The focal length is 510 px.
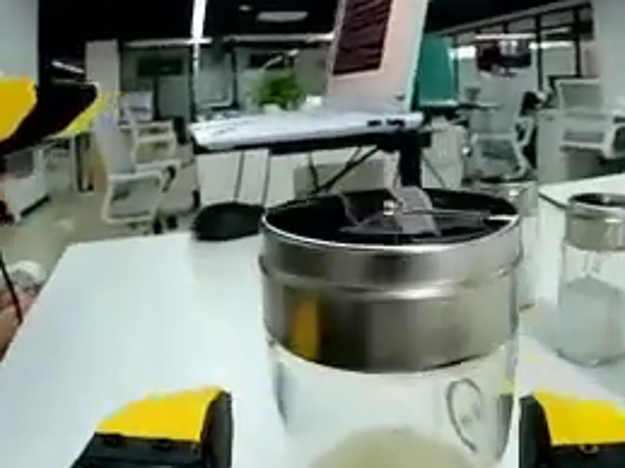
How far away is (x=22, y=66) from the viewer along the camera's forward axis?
167.98 inches

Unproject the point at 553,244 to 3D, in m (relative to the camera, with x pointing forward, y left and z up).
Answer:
(0.461, -0.235, -0.015)

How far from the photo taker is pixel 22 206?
4307 mm

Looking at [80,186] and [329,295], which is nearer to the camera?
[329,295]

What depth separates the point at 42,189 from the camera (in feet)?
15.985

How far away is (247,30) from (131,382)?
17.735ft

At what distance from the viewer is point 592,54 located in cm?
454.0

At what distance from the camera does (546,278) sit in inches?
15.04

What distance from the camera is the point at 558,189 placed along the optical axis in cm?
69.7

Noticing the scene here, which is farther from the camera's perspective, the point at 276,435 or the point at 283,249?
the point at 276,435

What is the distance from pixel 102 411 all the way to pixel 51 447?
0.039m

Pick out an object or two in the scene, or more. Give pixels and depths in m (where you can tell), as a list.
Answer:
- laptop [384,37]: 0.646 m
- glass seasoning bottle [389,435]

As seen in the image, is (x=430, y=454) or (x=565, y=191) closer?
(x=430, y=454)

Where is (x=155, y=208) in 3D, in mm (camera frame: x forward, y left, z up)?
(2611, 832, 118)

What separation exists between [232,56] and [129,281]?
500.4 centimetres

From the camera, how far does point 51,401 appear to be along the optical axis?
9.61 inches

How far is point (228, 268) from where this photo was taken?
466mm

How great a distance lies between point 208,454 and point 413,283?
49 millimetres
